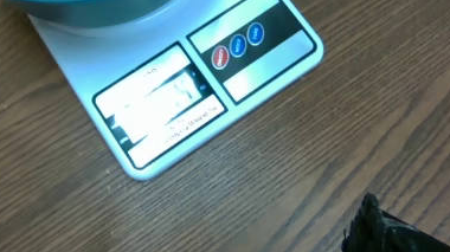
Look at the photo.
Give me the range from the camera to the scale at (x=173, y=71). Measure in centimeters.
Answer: 24.9 cm
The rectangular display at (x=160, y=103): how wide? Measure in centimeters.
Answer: 6.7 cm
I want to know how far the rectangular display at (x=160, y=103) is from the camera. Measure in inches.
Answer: 9.6 in
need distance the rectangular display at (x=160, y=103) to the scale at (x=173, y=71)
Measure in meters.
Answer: 0.023 m
